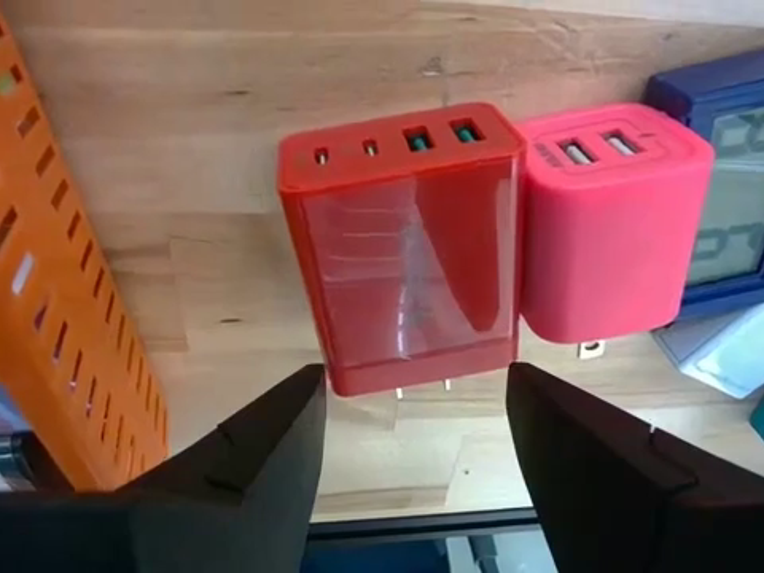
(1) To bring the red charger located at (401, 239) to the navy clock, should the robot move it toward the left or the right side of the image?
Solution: Right.
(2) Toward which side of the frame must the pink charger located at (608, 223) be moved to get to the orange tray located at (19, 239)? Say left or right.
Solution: Left.
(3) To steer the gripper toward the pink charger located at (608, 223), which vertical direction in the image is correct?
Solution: Up.
